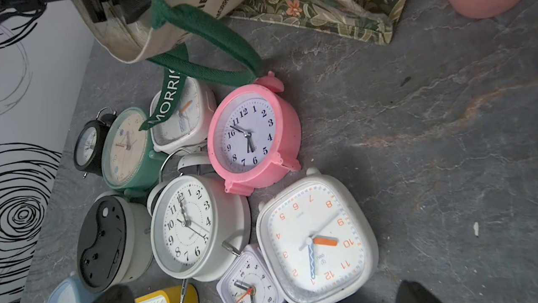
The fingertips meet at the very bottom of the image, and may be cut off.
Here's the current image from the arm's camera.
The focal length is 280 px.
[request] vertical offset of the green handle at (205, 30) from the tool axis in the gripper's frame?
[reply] Up 58 mm
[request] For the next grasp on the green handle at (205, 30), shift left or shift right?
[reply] Left
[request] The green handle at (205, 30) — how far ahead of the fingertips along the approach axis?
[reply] About 172 mm
